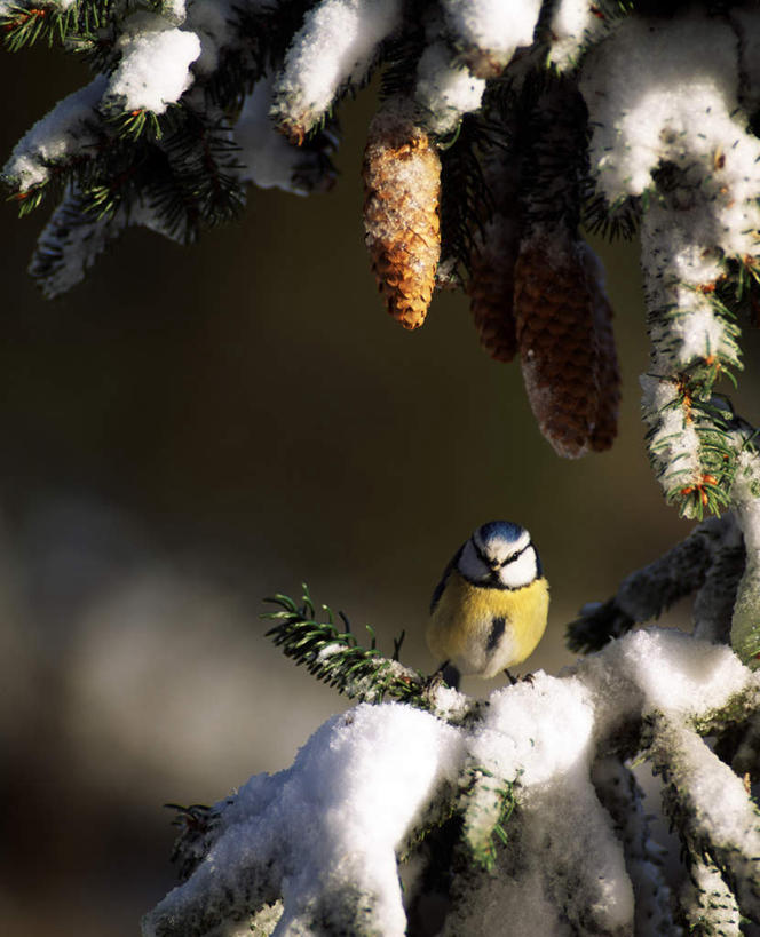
Prompt: Grasp planning: width of the hanging pine cone at [565, 344]? I need it in metres. Return JSON.
Response: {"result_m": 0.042}

Prompt: The hanging pine cone at [565, 344] — how long is it? I need it in metres. Return JSON.
Response: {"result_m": 0.105}

